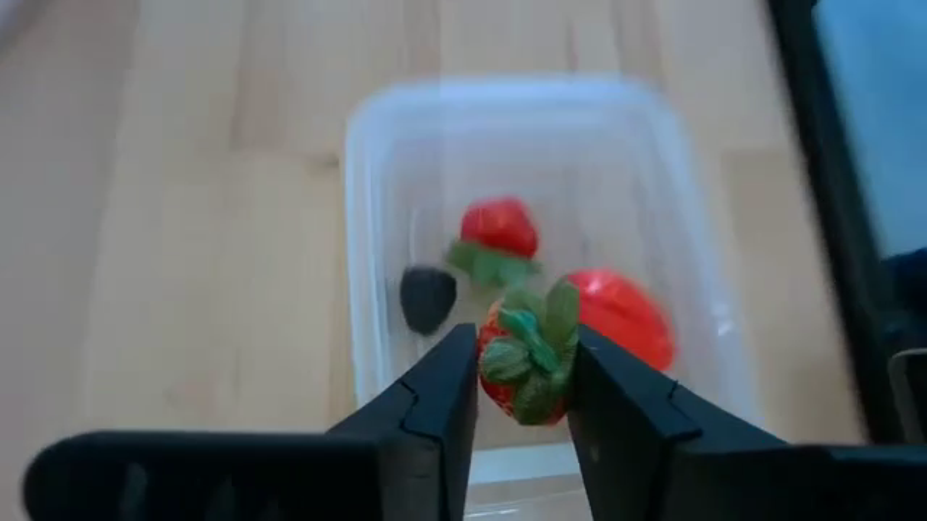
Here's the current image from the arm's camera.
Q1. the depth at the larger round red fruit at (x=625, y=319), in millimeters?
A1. 161 millimeters

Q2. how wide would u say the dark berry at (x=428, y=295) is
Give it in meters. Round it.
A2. 0.02 meters

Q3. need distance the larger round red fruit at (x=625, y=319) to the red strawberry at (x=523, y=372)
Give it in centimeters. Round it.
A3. 8 centimeters

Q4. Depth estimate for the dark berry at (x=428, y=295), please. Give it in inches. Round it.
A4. 7 inches

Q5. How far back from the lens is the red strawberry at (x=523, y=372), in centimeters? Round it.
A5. 9 centimeters

